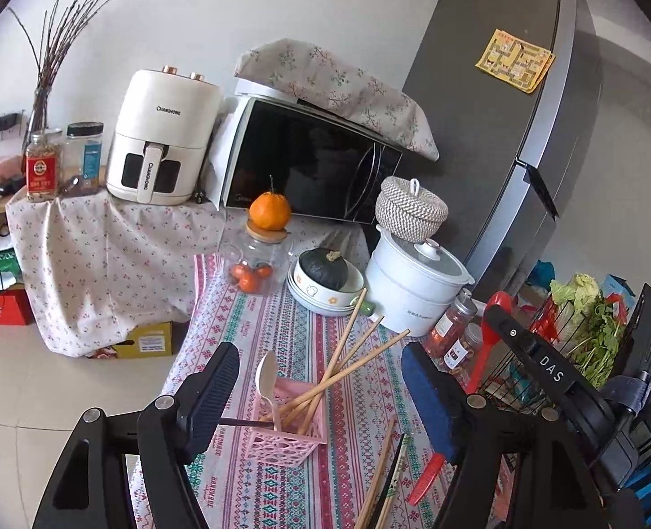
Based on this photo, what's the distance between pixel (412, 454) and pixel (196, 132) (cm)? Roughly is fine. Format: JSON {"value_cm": 74}
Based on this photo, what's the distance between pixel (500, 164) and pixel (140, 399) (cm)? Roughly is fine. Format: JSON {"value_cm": 118}
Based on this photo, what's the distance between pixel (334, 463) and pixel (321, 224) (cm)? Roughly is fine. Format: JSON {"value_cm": 63}
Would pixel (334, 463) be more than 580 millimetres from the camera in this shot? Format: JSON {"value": false}
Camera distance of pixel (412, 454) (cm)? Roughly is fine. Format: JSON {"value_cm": 34}
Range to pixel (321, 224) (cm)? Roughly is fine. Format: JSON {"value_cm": 80}
